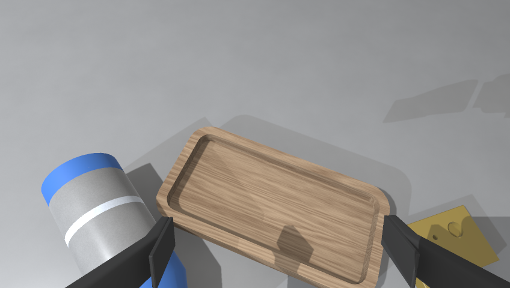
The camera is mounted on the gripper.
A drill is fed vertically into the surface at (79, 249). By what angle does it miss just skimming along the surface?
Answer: approximately 50°
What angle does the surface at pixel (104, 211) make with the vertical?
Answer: approximately 77°
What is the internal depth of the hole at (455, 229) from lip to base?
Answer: approximately 0.5 centimetres
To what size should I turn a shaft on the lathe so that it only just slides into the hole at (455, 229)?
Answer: approximately 1.3 centimetres
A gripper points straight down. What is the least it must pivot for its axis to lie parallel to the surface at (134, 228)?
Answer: approximately 55°
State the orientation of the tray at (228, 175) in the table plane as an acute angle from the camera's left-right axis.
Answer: approximately 21°
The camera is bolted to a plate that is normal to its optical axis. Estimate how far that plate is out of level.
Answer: approximately 29°
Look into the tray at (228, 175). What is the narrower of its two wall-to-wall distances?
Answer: approximately 7.3 centimetres
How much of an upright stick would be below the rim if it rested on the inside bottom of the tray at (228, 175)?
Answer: approximately 1.2 centimetres
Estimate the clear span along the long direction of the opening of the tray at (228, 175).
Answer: approximately 16.0 centimetres
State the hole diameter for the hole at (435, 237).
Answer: approximately 0.4 centimetres
